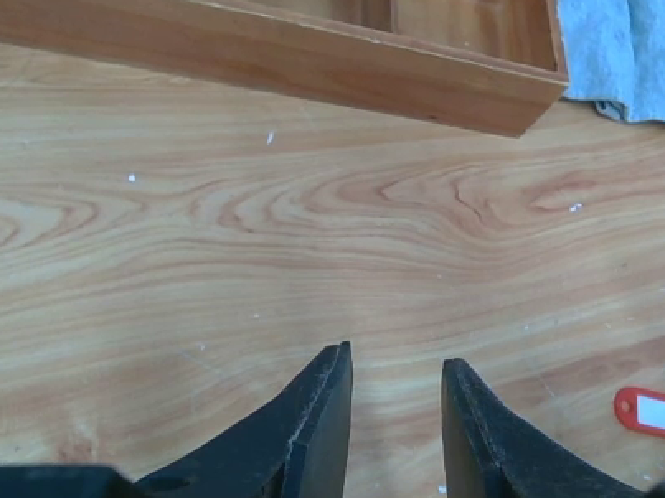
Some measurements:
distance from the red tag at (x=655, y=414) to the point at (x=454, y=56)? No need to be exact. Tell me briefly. distance from the red tag at (x=655, y=414) to the point at (x=454, y=56) is roughly 20 cm
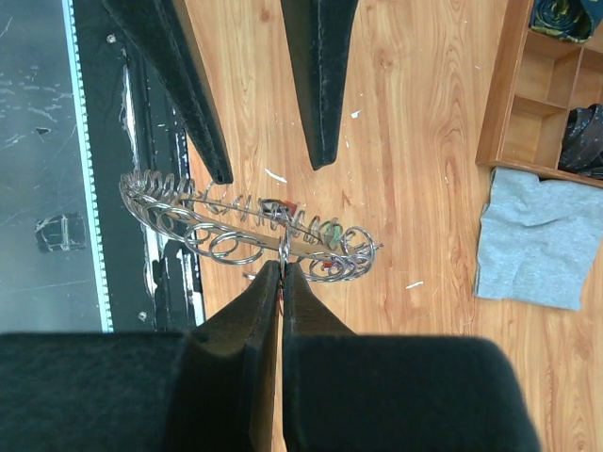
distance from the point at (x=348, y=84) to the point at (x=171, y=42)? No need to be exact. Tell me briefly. distance from the point at (x=348, y=84) to the point at (x=171, y=42) is roughly 46 cm
